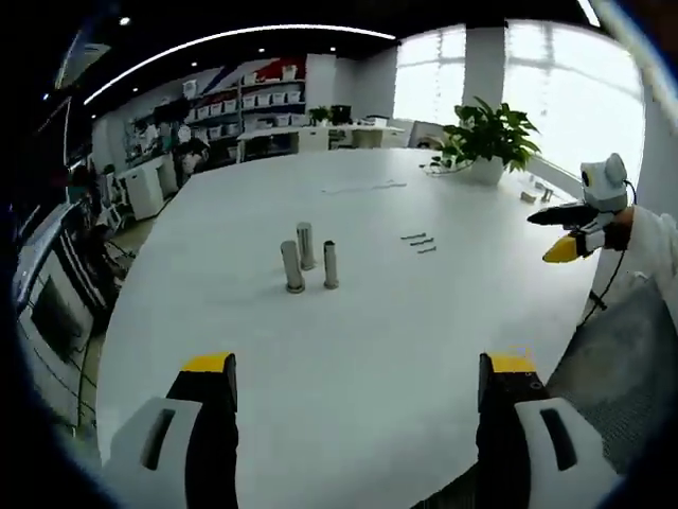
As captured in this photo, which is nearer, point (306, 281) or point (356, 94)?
point (306, 281)

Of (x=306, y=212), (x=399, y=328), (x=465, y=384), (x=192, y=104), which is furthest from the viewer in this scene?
(x=192, y=104)

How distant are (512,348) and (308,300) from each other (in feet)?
0.91

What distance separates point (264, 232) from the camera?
39.1 centimetres

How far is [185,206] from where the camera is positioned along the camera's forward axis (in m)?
0.47

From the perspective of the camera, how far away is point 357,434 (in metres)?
0.15

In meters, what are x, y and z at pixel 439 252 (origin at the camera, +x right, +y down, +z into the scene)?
(0.159, -0.012, 0.399)

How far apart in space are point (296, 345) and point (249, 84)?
5.12m

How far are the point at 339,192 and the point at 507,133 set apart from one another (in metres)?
0.69

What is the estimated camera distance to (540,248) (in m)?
0.50

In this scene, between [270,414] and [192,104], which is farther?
[192,104]

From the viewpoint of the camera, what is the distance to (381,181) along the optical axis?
2.472ft

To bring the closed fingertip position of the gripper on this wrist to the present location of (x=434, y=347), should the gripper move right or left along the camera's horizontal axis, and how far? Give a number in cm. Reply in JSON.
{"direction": "right", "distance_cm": 8.8}

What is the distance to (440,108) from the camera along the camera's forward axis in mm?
2521

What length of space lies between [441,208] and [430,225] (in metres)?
0.15

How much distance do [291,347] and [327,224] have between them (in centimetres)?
28.0

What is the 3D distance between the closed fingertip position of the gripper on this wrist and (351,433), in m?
0.09

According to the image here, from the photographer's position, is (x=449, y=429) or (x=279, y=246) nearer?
(x=449, y=429)

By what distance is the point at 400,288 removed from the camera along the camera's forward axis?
30.6 cm

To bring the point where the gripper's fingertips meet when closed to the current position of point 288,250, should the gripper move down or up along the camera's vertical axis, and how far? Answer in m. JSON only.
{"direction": "up", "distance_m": 0.069}

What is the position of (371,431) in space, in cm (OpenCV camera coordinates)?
(1.5, 14.6, 15.0)

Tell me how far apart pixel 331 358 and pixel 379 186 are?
0.61 m

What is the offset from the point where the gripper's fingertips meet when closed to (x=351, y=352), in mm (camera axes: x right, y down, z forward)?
(-6, 37, 101)

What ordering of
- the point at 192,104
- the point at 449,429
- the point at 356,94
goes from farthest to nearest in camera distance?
the point at 356,94
the point at 192,104
the point at 449,429

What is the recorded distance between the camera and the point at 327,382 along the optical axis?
0.611 ft

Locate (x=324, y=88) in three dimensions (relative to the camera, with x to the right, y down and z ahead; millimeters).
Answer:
(-654, -3811, 3921)

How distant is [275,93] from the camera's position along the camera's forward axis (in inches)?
138.01
